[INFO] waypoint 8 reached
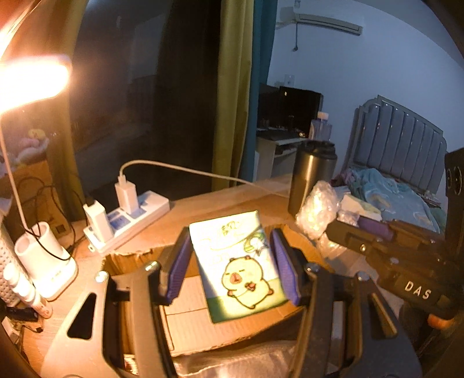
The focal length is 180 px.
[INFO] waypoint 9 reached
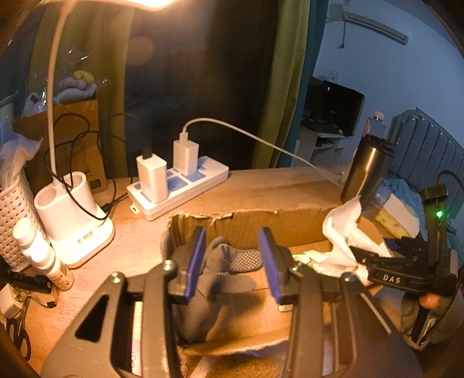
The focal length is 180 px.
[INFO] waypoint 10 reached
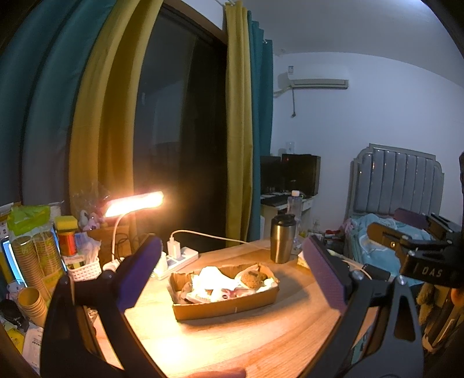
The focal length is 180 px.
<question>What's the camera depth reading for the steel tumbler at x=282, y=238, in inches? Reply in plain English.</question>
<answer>Roughly 22.1 in.</answer>
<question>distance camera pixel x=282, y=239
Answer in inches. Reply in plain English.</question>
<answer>Estimated at 22.1 in.</answer>
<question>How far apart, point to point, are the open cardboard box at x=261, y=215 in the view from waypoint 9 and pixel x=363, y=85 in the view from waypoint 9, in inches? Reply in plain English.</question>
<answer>80.7 in or so.</answer>
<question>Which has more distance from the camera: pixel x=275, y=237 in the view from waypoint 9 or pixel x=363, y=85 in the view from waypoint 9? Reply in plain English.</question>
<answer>Pixel x=363, y=85 in the view from waypoint 9 lies farther out.</answer>
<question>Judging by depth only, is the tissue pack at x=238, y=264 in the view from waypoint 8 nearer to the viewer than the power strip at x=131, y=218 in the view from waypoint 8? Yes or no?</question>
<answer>Yes</answer>
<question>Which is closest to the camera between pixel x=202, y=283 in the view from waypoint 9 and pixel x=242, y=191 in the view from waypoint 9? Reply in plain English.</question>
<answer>Pixel x=202, y=283 in the view from waypoint 9, it seems.</answer>
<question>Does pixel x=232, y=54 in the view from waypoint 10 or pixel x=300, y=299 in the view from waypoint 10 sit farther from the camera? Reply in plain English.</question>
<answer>Pixel x=232, y=54 in the view from waypoint 10 lies farther out.</answer>
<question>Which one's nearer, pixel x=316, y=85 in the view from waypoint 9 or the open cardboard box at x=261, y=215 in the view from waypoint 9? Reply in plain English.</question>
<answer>The open cardboard box at x=261, y=215 in the view from waypoint 9, by the look of it.</answer>
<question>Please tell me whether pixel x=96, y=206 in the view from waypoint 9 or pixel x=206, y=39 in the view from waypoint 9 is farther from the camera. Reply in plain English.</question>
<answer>Pixel x=206, y=39 in the view from waypoint 9 is more distant.</answer>
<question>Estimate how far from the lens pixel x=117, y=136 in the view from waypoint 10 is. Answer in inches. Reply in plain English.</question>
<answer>Estimated at 20.6 in.</answer>
